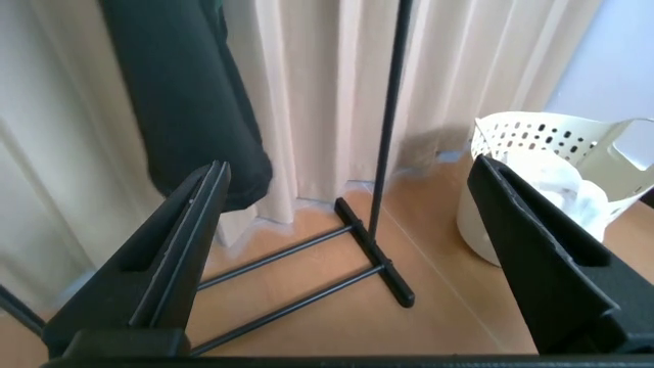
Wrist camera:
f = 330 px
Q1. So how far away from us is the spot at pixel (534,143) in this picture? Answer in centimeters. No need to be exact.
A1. 102 centimeters

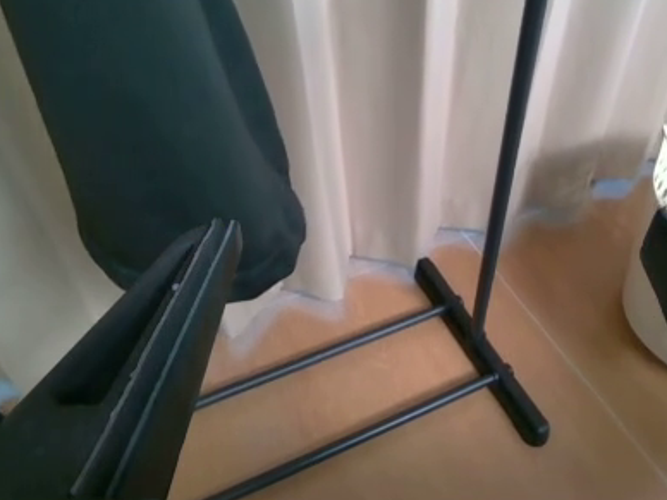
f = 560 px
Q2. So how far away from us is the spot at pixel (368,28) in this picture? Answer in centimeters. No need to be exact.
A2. 79 centimeters

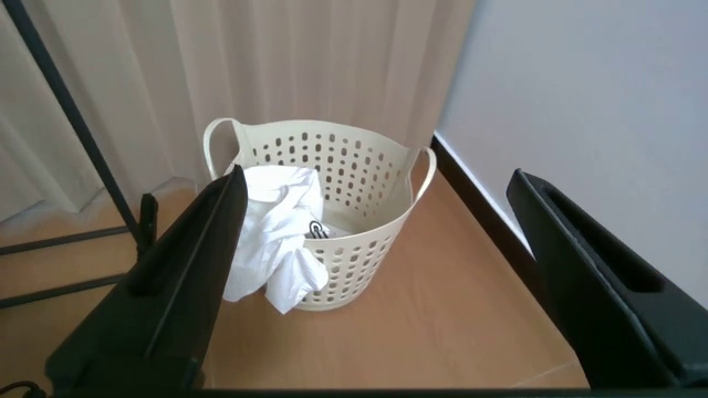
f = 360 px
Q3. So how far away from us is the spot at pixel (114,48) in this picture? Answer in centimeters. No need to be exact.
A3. 80 centimeters

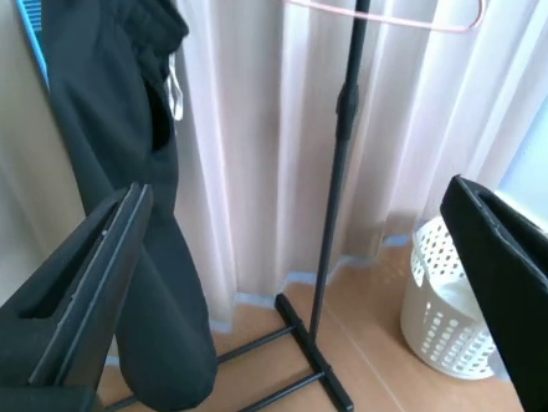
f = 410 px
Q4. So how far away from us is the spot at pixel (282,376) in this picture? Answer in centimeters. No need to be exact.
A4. 116 centimeters

